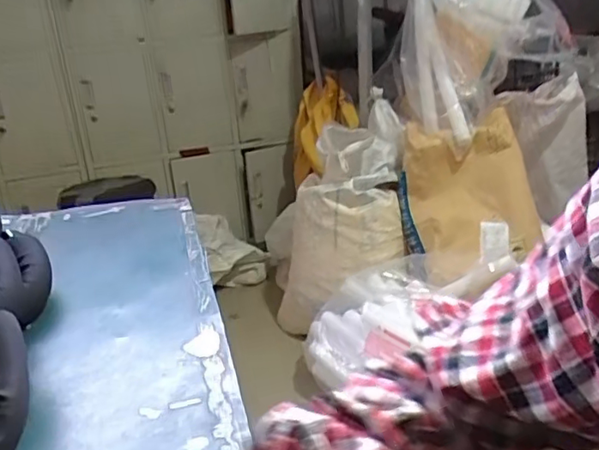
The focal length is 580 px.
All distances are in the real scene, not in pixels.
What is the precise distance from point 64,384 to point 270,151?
2.02 meters

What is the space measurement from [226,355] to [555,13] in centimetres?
192.9

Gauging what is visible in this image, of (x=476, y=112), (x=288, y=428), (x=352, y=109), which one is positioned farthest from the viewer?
(x=352, y=109)

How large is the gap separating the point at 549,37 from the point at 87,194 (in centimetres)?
162.9

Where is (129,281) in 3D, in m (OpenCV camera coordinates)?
(-0.219, 0.072, 0.750)

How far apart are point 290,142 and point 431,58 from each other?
81.4 cm

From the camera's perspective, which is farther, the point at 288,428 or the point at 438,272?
the point at 438,272

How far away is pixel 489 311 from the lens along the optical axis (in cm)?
34.4

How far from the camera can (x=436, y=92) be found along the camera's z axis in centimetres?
192.7

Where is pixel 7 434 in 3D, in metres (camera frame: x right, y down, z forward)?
(-0.205, 0.147, 0.409)

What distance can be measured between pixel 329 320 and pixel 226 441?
1114 millimetres

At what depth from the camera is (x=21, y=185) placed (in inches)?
84.83

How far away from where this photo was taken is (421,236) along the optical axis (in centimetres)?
177.9

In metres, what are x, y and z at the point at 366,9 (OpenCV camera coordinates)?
(0.255, -0.813, 2.206)

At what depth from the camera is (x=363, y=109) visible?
2.12 metres

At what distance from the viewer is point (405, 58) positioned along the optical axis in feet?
6.37

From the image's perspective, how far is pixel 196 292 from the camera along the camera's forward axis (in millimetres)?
705

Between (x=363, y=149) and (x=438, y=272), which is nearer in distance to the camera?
(x=438, y=272)

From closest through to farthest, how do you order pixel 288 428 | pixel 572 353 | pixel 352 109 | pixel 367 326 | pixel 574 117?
1. pixel 572 353
2. pixel 288 428
3. pixel 367 326
4. pixel 574 117
5. pixel 352 109

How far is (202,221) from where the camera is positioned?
2.24 m

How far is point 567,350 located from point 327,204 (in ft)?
4.87

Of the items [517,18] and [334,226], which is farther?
[517,18]

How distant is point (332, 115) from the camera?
2.35 meters
